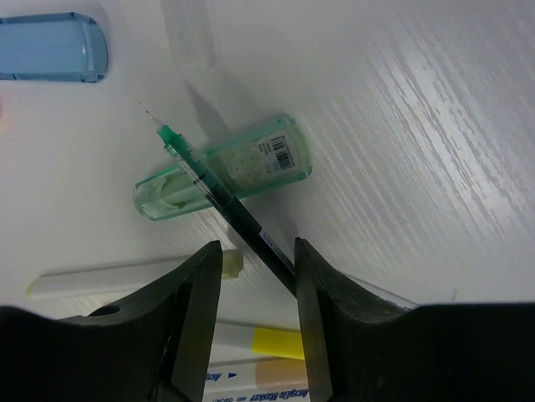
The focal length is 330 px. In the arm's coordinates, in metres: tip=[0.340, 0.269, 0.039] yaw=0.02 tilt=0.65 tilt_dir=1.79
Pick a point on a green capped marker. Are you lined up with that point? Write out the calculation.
Green capped marker: pixel (222, 198)
Going straight down, the gripper lands at: (257, 246)
Offset right in the image ≈ -0.013 m
Offset up in the image ≈ 0.024 m
Image right, in the arm's axes = (cos(yaw), sin(yaw)) = (cos(0.02), sin(0.02)) = (1.000, 0.020)
Image up, in the arm's axes = (-sin(yaw), cos(yaw)) = (-0.020, 1.000)
Move = offset right · image right + offset up · image up = -0.013 · (1.000, 0.020) + 0.024 · (-0.020, 1.000) = (-0.013, 0.024) m
Target = tip + move = (0.340, 0.269) + (-0.013, 0.024) = (0.327, 0.293) m
Length of the move = √((-0.013)² + 0.024²) = 0.027 m
Lined up (within 0.02 m)? 0.027 ≥ 0.02, so no
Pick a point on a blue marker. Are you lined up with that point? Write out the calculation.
Blue marker: pixel (50, 49)
Going straight down, the gripper lands at: (257, 246)
Offset right in the image ≈ -0.085 m
Offset up in the image ≈ 0.086 m
Image right, in the arm's axes = (cos(yaw), sin(yaw)) = (cos(0.02), sin(0.02)) = (1.000, 0.020)
Image up, in the arm's axes = (-sin(yaw), cos(yaw)) = (-0.020, 1.000)
Move = offset right · image right + offset up · image up = -0.085 · (1.000, 0.020) + 0.086 · (-0.020, 1.000) = (-0.087, 0.084) m
Target = tip + move = (0.340, 0.269) + (-0.087, 0.084) = (0.253, 0.353) m
Length of the move = √((-0.087)² + 0.084²) = 0.121 m
Lined up (within 0.02 m)? 0.121 ≥ 0.02, so no
